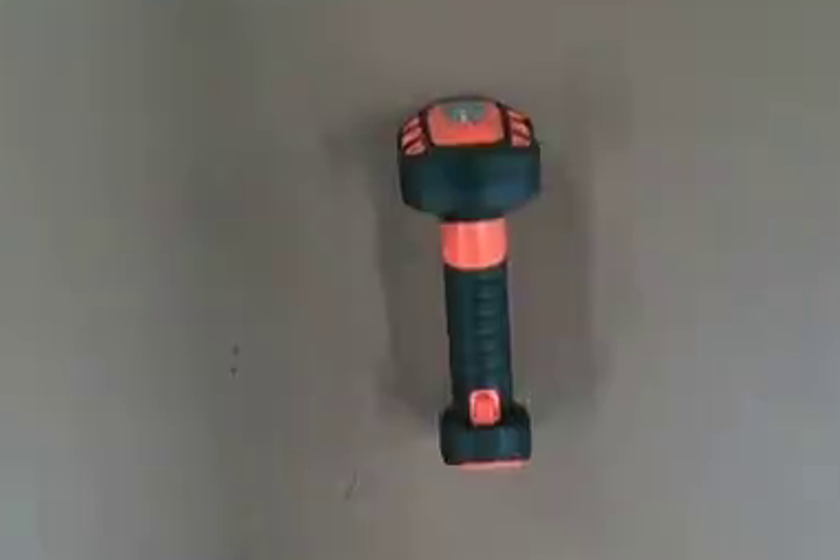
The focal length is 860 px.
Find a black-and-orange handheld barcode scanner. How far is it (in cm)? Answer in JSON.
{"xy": [470, 153], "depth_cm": 39.8}
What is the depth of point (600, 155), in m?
0.470
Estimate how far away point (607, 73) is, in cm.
46.3
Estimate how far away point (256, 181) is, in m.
0.477
